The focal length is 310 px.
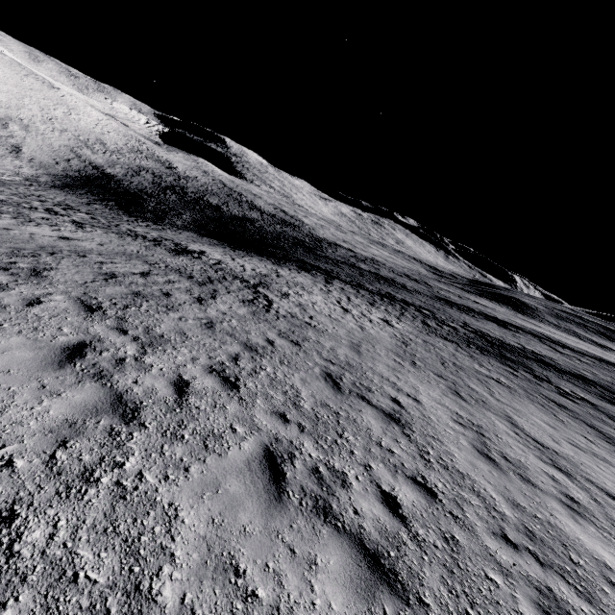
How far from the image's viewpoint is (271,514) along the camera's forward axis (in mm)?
3818

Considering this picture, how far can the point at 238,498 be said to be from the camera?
387 cm

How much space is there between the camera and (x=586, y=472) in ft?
29.1

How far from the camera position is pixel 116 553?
112 inches

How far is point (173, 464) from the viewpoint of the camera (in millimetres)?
4008

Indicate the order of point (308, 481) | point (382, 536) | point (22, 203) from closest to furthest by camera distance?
point (382, 536), point (308, 481), point (22, 203)

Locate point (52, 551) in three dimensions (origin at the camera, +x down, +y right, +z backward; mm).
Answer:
(2132, -2233, -2691)

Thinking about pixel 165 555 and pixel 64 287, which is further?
pixel 64 287

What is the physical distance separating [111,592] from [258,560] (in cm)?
133

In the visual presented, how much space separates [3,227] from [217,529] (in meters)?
14.9

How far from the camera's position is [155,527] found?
10.5 ft

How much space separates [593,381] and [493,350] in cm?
692

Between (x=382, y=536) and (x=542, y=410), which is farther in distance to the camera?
(x=542, y=410)

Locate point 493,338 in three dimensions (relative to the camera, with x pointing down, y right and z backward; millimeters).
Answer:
(2706, 16109, -26641)

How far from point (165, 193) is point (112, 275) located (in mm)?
70833

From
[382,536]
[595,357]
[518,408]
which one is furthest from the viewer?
[595,357]

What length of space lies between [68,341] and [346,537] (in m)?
5.83

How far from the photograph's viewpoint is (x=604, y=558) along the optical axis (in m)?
5.42

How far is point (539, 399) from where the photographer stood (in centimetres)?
1484

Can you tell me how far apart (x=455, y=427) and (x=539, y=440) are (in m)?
3.83

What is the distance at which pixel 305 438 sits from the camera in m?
5.54

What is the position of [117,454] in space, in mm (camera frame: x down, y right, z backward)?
(1842, -2386, -3865)

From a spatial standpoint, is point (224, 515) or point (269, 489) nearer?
point (224, 515)
